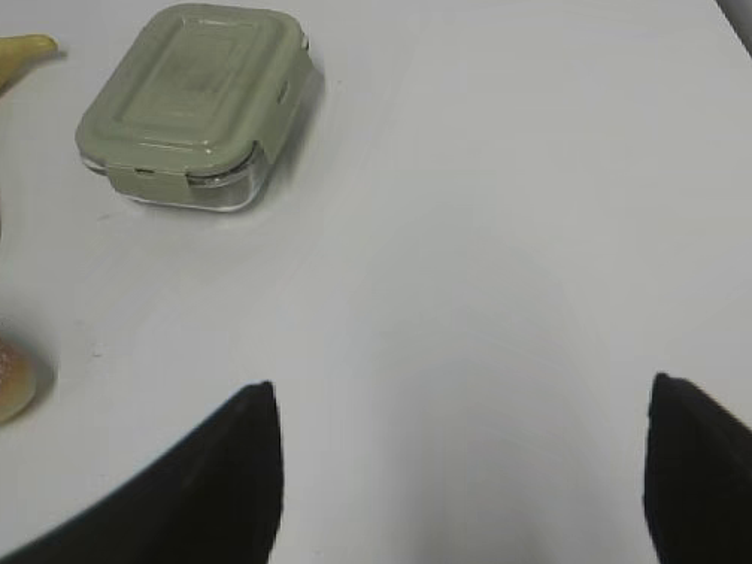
In this wrist-cam shot, is the bread @ (11,370) on the left or the right side of the fingers?
From what I can see, left.
What forward advance puts the fingertips level with the bread @ (11,370) in inches?
Still 7.8 inches.
Test item: indicate whether the lid is located left or right of the gripper.
Hmm, left.
